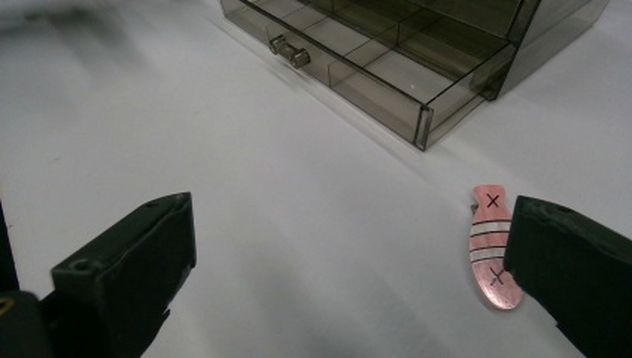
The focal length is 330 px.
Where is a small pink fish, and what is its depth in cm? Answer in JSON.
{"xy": [498, 287], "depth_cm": 13.1}
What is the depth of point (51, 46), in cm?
28.9
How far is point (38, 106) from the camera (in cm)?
23.7
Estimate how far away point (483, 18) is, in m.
0.178
